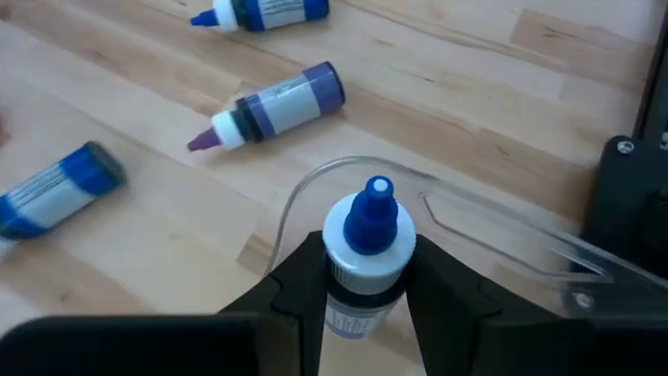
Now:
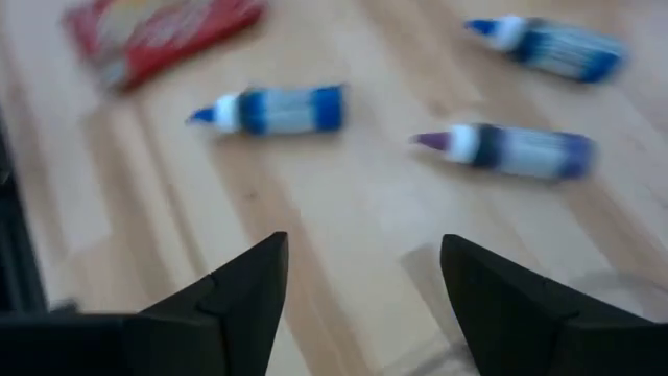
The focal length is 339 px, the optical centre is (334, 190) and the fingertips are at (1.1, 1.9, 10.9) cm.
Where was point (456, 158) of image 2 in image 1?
[234, 143]
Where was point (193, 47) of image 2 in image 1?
out of view
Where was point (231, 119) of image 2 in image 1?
out of view
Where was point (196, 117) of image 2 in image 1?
out of view
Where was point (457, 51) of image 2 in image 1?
[203, 50]
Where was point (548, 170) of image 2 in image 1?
[312, 109]
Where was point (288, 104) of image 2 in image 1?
[39, 190]
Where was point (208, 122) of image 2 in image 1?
out of view
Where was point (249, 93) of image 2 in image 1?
out of view
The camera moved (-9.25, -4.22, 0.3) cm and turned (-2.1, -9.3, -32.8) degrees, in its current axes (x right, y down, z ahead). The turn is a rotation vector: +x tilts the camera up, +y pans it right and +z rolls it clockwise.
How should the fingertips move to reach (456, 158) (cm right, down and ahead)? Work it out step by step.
Match in image 1: (234, 143)
Lens distortion: small
Without the rotation = (234, 143) rotated by (2.1, 9.3, 32.8) degrees = (332, 101)
Disparity in x = 332 - 456 = -124 px
Pixels from centre = 332 - 334 = -2 px
Depth = (focal length × move right - pixels from centre × move ahead) / disparity = (339 × (-9.25) - (-2) × 0.3) / (-124) = (-3135.75 - (-0.6)) / (-124) = -3135.15 / (-124) = 25.3 cm
Right of the camera = (x - centre x) × depth / focal length = (456 - 334) × 25.3 / 339 = 9.1 cm
Down from the camera = (y - centre y) × depth / focal length = (158 - 190) × 25.3 / 339 = -2.4 cm
Offset = (right, down, depth) - fingertips = (9.1, -2.4, 25.3) - (1.1, 1.9, 10.9) = (8.0, -4.3, 14.4) cm
Would closing now pinch that exact spot? no
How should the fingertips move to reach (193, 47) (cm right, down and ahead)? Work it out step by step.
Match in image 1: out of view, so can't triangulate
Depth by eye ≈ 29.0 cm
Right of the camera = (x - centre x) × depth / focal length = (193 - 334) × 29.0 / 339 = -12.1 cm
Down from the camera = (y - centre y) × depth / focal length = (47 - 190) × 29.0 / 339 = -12.2 cm
Offset = (right, down, depth) - fingertips = (-12.1, -12.2, 29.0) - (1.1, 1.9, 10.9) = (-13.2, -14.1, 18.1) cm
Would closing now pinch that exact spot? no
